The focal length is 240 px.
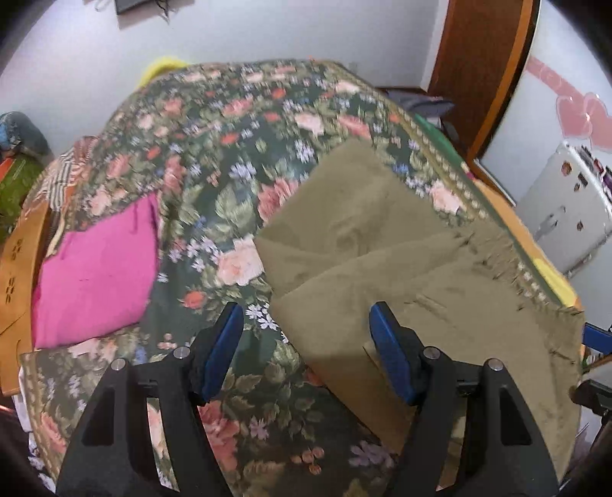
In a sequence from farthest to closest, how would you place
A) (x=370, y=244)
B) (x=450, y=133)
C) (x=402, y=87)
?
1. (x=402, y=87)
2. (x=450, y=133)
3. (x=370, y=244)

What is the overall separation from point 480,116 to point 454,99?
0.944 ft

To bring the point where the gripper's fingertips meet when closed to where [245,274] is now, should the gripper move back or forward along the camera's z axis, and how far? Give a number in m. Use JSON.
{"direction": "forward", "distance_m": 0.062}

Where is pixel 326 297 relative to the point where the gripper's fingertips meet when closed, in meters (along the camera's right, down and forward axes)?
(0.013, -0.003, 0.017)

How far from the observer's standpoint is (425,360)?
68mm

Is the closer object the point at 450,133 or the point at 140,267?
the point at 140,267

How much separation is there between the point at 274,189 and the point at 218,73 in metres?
0.45

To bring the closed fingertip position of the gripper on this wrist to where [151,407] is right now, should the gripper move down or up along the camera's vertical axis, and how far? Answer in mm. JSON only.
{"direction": "down", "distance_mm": 93}

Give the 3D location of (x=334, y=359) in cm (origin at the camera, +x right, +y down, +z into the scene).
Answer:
(1.6, 6.6, 12.6)

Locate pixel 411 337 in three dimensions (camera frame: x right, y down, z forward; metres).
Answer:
(0.042, 0.036, 0.083)

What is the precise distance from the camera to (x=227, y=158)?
0.24 m

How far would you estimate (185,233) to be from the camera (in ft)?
0.72

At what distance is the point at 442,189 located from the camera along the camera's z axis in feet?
0.93

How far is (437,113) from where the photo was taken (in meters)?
1.13

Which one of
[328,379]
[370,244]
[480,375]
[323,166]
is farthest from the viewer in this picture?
[323,166]

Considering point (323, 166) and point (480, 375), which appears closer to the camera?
point (480, 375)

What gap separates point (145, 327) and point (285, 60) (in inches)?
24.22

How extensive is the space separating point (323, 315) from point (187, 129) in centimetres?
38.0

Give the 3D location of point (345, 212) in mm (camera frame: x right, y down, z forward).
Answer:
(31, -28, 192)

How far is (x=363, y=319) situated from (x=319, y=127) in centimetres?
24.4

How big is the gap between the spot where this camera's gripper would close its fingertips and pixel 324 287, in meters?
0.03

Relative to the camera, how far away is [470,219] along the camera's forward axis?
26.0 centimetres

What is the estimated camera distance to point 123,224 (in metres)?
0.22

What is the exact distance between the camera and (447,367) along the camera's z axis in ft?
0.20

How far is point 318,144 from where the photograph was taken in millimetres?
265

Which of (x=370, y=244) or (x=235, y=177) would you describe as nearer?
(x=370, y=244)

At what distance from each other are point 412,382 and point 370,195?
16.3cm
